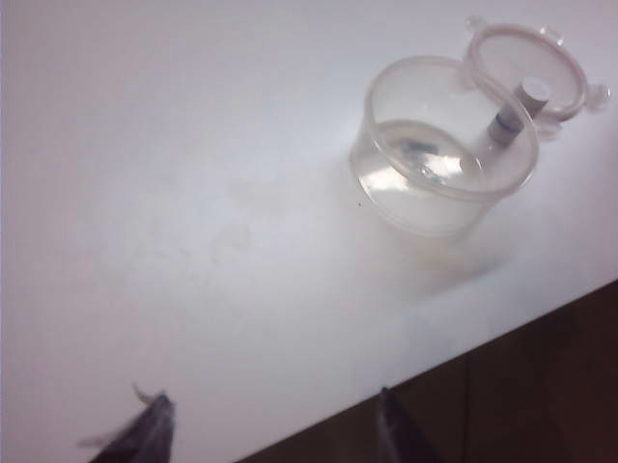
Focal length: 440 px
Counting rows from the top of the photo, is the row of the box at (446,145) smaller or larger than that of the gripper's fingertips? smaller
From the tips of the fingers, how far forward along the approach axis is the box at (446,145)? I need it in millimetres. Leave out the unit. 386
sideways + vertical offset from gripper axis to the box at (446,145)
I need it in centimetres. 14.2 right and 6.4 down
